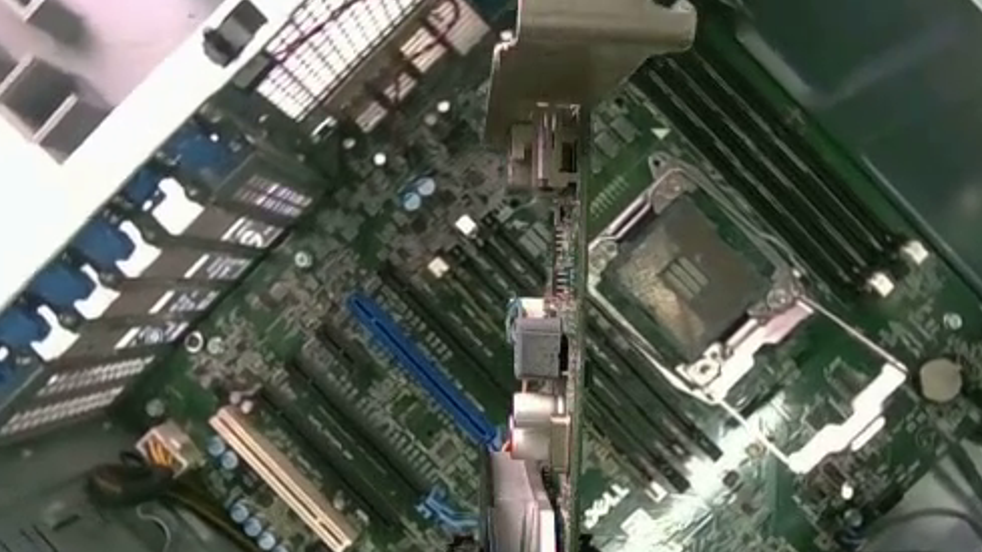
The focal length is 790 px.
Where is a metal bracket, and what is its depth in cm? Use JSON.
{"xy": [591, 23], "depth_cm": 10.8}
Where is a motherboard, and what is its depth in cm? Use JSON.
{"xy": [788, 356], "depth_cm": 36.1}
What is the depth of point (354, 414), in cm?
37.1
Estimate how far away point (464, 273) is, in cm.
36.4
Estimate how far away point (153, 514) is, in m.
0.334
